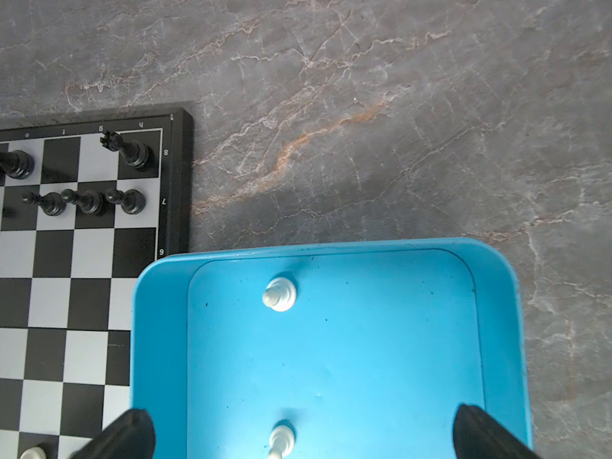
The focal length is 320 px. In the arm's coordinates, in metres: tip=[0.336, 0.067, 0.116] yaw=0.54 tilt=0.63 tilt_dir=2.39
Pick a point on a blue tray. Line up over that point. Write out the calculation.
Blue tray: pixel (348, 353)
Spot straight below the gripper: (331, 352)
Error right in the picture ~ 0.010 m
Error up in the picture ~ 0.000 m
Picture right, in the arm's axes = (cos(yaw), sin(yaw)) = (cos(0.54), sin(0.54)) = (0.858, 0.514)
Picture up, in the arm's axes = (-sin(yaw), cos(yaw)) = (-0.514, 0.858)
Move = error right * picture right + error up * picture up = 0.010 * (0.858, 0.514) + 0.000 * (-0.514, 0.858) = (0.009, 0.005) m
Goal = tip + move = (0.336, 0.067) + (0.009, 0.005) = (0.345, 0.072) m
Length of the move = sqrt(0.009**2 + 0.005**2) = 0.010 m
Lined up to begin with (within 0.02 m)? 0.010 < 0.02, so yes
